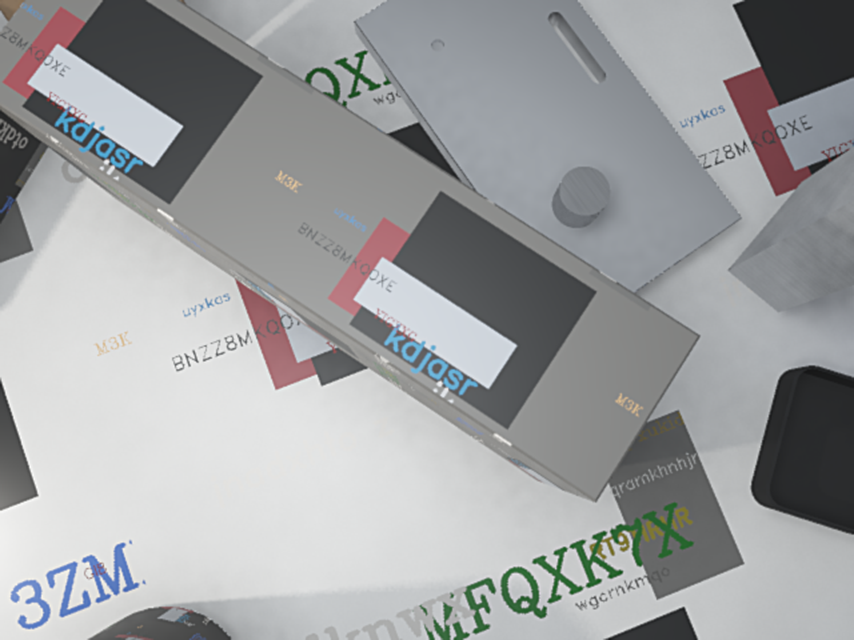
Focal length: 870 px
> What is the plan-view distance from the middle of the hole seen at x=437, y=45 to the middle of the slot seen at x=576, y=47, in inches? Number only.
2.5
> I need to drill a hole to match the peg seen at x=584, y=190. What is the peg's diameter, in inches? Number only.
0.9
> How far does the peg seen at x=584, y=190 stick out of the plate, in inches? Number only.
0.9
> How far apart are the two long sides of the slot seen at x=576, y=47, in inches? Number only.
0.3
